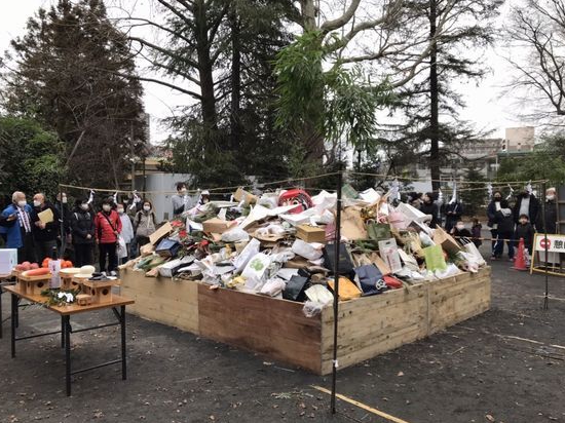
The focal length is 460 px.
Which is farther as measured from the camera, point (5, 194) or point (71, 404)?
point (5, 194)

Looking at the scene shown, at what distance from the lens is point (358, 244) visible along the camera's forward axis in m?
5.51

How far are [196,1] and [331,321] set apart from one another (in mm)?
12914

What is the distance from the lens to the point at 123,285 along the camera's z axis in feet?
21.9

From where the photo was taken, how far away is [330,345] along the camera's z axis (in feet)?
14.1

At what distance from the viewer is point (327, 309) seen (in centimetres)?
423

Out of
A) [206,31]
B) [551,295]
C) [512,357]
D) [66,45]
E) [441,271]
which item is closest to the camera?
[512,357]

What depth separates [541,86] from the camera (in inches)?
1028

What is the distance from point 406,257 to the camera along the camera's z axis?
5.70 metres

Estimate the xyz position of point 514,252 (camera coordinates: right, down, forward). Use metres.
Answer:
(6.02, 1.06, 11.94)

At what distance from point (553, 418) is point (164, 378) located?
327 cm

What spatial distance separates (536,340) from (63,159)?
40.4ft

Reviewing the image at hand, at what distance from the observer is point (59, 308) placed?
401 cm

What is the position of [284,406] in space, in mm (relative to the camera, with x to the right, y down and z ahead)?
(13, 1563, 3688)

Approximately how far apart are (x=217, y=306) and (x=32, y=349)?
2131 millimetres

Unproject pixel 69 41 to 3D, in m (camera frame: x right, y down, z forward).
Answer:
(-8.34, -6.65, 18.02)

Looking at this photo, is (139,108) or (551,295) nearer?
(551,295)

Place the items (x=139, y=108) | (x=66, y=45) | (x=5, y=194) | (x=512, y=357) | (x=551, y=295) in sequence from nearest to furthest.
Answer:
(x=512, y=357)
(x=551, y=295)
(x=5, y=194)
(x=66, y=45)
(x=139, y=108)

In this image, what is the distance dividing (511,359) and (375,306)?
5.00 feet

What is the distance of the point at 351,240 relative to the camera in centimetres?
554

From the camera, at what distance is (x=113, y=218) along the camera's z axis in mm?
9641

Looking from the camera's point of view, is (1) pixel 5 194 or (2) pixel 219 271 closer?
(2) pixel 219 271

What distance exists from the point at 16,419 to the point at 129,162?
20.9 meters
